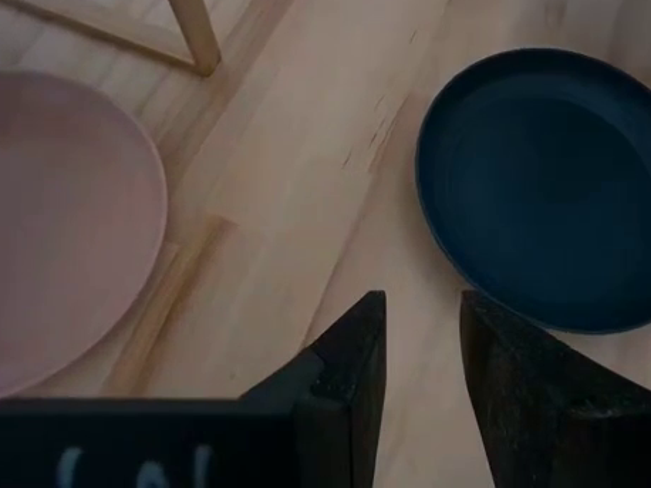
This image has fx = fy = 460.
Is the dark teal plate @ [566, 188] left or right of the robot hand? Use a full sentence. Relative to the end effector, the dark teal plate @ [566, 188] falls on the right.
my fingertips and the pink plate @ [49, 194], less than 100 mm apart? No
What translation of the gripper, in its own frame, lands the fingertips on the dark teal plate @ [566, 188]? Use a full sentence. The TCP reaches the dark teal plate @ [566, 188] after a tool-frame translation of 110 mm right, 20 mm down and 209 mm forward.
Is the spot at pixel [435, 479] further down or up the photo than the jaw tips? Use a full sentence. The spot at pixel [435, 479] is further down in the photo.
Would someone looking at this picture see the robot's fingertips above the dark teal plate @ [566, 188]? No.
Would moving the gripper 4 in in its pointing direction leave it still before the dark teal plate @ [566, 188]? Yes
